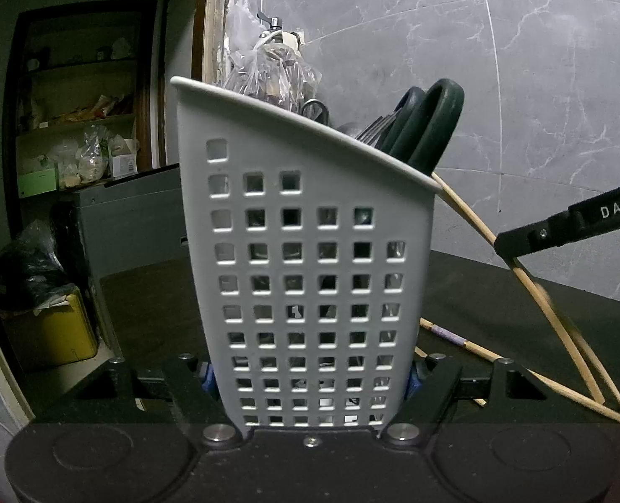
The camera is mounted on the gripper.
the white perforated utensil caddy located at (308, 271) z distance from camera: 0.084 m
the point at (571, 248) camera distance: 0.331 m
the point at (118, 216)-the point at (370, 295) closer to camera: The point at (370, 295)
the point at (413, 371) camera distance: 0.098 m
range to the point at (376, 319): 0.089 m
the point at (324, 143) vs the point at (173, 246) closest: The point at (324, 143)
